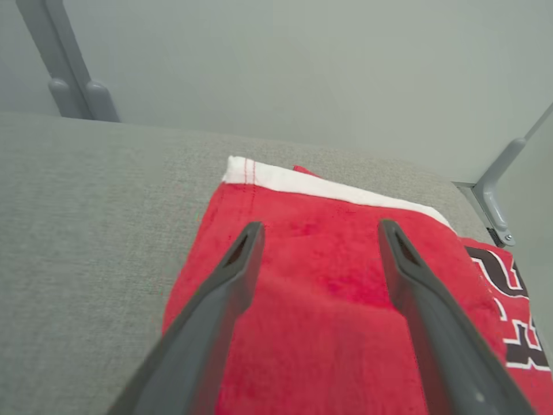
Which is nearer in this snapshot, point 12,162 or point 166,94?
point 12,162

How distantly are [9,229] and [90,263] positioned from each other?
66 millimetres

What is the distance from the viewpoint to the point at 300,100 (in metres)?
0.586

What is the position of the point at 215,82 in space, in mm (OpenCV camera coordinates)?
(-118, -243, 567)

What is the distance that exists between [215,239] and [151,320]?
68mm

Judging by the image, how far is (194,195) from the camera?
24.8 centimetres

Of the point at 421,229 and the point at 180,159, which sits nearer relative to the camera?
the point at 421,229

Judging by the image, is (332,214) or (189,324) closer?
(189,324)

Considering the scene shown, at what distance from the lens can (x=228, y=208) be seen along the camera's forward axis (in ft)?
0.548

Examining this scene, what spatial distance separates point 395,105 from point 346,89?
0.116 meters

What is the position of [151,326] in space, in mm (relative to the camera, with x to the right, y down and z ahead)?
(-72, 70, 174)

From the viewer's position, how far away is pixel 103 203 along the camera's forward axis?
0.763 feet

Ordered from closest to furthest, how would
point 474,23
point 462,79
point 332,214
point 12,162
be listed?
point 332,214, point 12,162, point 474,23, point 462,79

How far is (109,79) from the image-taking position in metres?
0.573

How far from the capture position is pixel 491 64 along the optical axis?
50.7 cm

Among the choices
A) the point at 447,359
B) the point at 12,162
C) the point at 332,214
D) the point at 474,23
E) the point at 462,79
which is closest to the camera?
the point at 447,359

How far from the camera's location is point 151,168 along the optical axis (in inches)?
10.52

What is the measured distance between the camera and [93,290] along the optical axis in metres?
0.185

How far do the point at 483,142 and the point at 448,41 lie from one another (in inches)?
11.50

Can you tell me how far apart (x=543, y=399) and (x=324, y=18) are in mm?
552

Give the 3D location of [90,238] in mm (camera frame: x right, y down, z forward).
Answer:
(-129, 21, 211)

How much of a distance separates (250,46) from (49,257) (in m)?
0.461

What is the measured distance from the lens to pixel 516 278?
0.198 m
